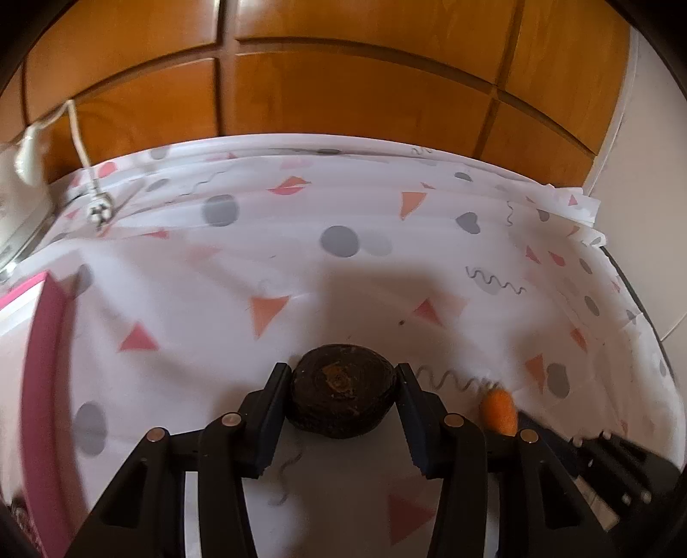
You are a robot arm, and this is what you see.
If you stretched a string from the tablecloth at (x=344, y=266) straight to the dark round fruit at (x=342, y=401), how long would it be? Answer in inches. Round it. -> 4
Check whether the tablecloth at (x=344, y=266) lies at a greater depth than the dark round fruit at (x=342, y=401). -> yes
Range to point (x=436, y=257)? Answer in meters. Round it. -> 0.20
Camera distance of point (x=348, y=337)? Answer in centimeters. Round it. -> 15
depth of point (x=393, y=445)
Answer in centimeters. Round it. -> 11
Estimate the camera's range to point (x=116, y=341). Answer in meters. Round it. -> 0.11
